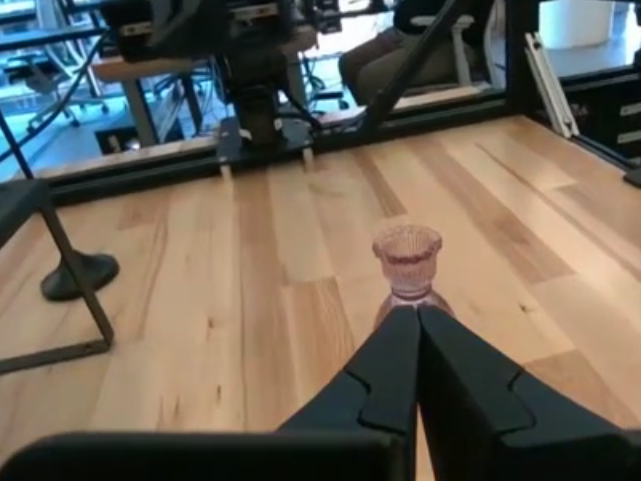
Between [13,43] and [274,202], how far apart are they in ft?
14.79

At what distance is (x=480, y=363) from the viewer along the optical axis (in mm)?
75

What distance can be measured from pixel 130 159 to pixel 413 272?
2.163 feet

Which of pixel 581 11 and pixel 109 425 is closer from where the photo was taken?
pixel 109 425

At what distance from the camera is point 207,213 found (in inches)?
24.20

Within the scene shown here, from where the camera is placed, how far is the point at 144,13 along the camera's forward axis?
0.50 m

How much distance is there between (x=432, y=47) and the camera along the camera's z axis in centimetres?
66.5

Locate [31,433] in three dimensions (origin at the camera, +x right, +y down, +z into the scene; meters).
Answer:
(-0.188, 0.127, 0.355)

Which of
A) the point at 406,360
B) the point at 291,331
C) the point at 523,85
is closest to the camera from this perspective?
the point at 406,360

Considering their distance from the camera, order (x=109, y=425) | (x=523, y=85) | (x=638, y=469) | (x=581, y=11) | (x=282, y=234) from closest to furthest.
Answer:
(x=638, y=469), (x=109, y=425), (x=282, y=234), (x=523, y=85), (x=581, y=11)

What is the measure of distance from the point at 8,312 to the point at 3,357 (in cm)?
7.5

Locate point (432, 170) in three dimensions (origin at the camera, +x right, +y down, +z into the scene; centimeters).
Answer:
(13.7, -8.5, 61.9)

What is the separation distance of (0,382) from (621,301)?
0.46 meters

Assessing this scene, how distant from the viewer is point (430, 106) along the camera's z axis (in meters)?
0.75

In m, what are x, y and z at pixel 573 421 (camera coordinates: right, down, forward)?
(0.029, 0.021, 0.057)

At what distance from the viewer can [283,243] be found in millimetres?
521

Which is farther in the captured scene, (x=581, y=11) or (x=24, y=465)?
(x=581, y=11)

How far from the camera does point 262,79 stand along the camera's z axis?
0.67 metres

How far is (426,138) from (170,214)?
1.164 ft

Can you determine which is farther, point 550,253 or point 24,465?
point 550,253

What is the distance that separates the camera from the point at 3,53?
440.4cm

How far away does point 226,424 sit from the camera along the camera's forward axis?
0.33 metres

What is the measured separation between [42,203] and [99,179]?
15.43 inches
